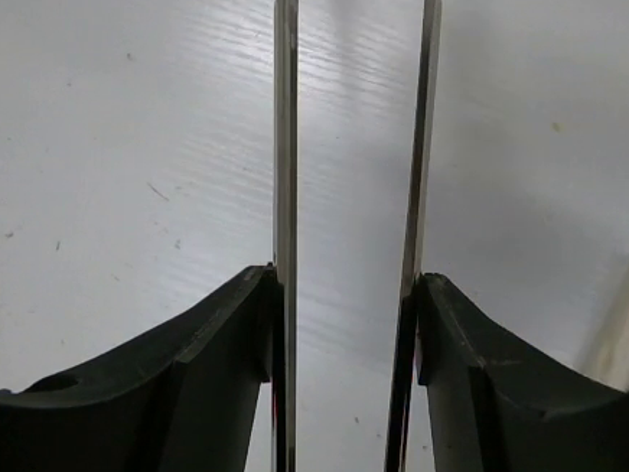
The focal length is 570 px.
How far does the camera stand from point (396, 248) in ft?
0.777

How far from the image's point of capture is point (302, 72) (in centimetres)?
22.6

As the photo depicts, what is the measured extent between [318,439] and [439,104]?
16.1 cm

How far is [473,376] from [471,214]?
15.7 cm

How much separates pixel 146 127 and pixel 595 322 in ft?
0.669

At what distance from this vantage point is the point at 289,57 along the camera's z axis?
0.741ft

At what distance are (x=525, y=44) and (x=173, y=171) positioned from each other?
0.152 metres

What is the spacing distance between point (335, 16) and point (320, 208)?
0.077 metres

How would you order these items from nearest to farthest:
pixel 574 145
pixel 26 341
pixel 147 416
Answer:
pixel 147 416 < pixel 574 145 < pixel 26 341

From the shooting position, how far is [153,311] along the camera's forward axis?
26.5cm

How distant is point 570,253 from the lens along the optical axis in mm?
223

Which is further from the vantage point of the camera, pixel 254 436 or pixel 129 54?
pixel 254 436

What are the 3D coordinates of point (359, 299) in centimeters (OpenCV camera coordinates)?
(2.0, 2.7, 24.5)

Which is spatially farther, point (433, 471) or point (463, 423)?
point (433, 471)

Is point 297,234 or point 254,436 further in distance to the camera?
point 254,436

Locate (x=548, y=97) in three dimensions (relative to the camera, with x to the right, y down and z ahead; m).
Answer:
(0.091, -0.054, 0.211)

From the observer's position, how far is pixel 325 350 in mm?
254

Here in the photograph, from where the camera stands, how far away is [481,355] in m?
0.087

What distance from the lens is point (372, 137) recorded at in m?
0.227

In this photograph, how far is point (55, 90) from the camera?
0.248m

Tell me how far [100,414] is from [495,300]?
20.0 cm

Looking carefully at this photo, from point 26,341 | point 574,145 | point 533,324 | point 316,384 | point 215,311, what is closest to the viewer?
point 215,311

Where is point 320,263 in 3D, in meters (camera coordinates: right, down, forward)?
(0.003, 0.012, 0.245)
